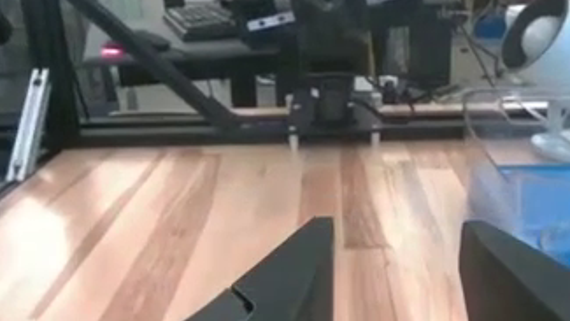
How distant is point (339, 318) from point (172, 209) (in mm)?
246

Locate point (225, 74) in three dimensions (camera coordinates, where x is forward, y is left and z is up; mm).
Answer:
(1142, 115, 170)

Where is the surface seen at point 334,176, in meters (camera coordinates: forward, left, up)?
(0.652, -0.057, -0.018)

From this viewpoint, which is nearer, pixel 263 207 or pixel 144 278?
pixel 144 278

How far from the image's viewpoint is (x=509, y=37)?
0.68 metres

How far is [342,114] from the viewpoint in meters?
0.76

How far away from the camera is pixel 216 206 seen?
23.36 inches

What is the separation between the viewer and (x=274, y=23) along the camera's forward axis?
0.61 meters

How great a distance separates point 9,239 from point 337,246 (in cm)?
29.9

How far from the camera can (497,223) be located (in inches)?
17.93

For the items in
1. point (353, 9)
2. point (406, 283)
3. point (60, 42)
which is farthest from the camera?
point (60, 42)

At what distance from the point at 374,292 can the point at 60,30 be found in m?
0.54

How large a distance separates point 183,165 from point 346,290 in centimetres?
33.2

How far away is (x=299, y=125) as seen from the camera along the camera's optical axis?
0.76 metres

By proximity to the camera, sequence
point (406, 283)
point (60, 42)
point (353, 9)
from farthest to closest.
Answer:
point (60, 42) > point (353, 9) > point (406, 283)

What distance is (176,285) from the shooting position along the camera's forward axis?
1.508 feet

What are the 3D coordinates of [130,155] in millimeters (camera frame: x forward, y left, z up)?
(752, 194, 7)

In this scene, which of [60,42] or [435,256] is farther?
[60,42]

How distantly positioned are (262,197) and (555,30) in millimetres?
376

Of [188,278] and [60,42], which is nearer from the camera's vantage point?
[188,278]

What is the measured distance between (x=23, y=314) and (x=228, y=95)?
76.0 cm

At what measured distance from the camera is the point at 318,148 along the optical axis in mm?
745

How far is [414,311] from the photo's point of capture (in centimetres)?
40.5
